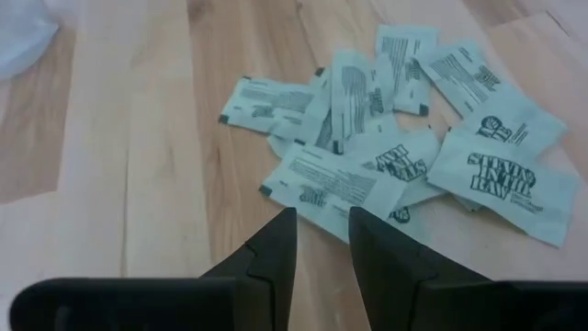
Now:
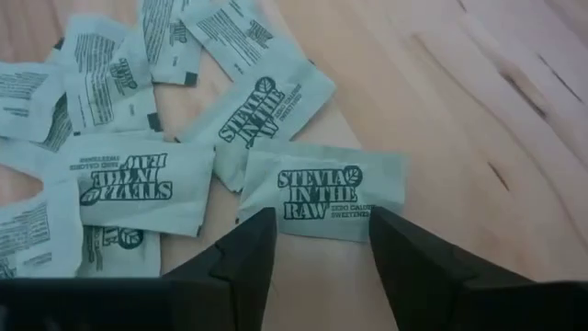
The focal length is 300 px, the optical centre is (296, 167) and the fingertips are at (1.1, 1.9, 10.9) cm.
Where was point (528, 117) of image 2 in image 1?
out of view
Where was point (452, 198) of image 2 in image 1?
out of view
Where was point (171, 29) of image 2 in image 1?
[406, 67]
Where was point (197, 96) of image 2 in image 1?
[428, 124]
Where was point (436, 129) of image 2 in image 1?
out of view
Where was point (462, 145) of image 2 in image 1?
out of view
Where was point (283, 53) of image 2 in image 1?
[509, 97]
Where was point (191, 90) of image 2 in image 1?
[423, 119]
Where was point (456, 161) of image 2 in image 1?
out of view
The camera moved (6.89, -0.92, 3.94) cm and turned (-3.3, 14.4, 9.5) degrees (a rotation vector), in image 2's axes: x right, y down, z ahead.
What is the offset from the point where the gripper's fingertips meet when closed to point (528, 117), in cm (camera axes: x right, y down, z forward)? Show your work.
Same point in image 1: out of view, so can't triangulate
Estimated depth ~ 13.6 cm
Right of the camera ~ 10.7 cm
Down from the camera ~ -2.3 cm
From the fingertips = (right, down, depth) - fingertips = (10.7, -2.3, 13.6) - (1.1, 1.9, 10.9) = (9.6, -4.2, 2.7) cm
Between the fingers? no
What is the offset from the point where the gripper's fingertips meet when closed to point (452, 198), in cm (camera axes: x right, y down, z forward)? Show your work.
Same point in image 1: out of view, so can't triangulate
Estimated depth ~ 12.2 cm
Right of the camera = (x - centre x) * depth / focal length = (452 - 296) * 12.2 / 300 = 6.3 cm
Down from the camera = (y - centre y) * depth / focal length = (198 - 167) * 12.2 / 300 = 1.3 cm
From the fingertips = (right, down, depth) - fingertips = (6.3, 1.3, 12.2) - (1.1, 1.9, 10.9) = (5.2, -0.6, 1.3) cm
Between the fingers? no
